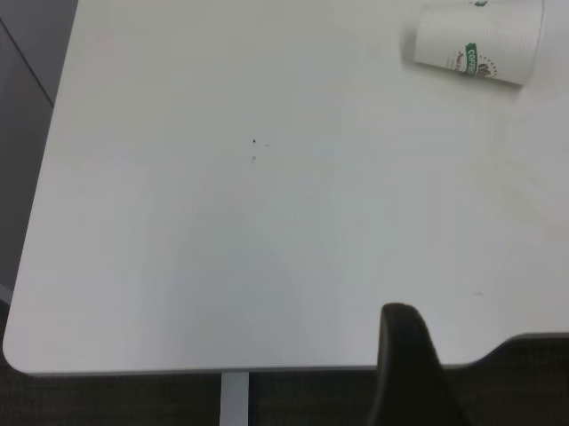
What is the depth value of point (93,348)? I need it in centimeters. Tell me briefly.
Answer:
Close to 46.6 centimetres.
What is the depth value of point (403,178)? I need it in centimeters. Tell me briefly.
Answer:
Close to 53.7 centimetres.
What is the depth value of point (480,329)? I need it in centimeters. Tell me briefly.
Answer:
Close to 46.6 centimetres.
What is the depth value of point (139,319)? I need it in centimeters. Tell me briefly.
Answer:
Close to 47.7 centimetres.
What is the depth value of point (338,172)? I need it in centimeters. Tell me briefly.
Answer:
Close to 54.2 centimetres.
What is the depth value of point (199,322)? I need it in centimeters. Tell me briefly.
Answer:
Close to 47.4 centimetres.
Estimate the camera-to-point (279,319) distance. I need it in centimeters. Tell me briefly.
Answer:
I'd estimate 47.4 centimetres.
